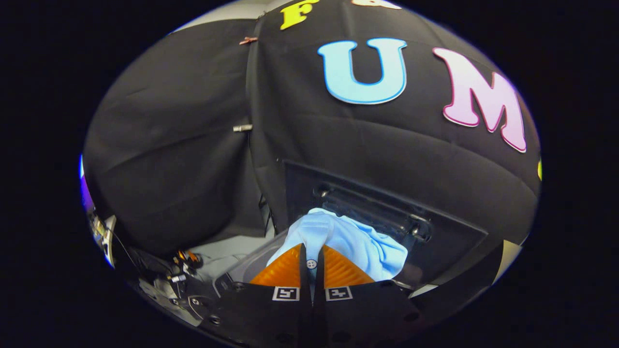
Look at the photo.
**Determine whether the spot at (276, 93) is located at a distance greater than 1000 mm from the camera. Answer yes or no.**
no

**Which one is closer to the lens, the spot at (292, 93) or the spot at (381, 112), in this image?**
The spot at (381, 112) is closest.

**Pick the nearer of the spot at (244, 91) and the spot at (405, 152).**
the spot at (405, 152)

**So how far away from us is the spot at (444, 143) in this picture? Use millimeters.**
Its depth is about 329 mm.

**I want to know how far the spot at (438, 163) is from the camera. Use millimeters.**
Depth: 367 mm.

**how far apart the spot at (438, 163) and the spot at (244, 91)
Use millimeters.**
Around 992 mm, point to point.

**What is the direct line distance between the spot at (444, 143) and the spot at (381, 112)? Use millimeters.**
I'd say 223 mm.

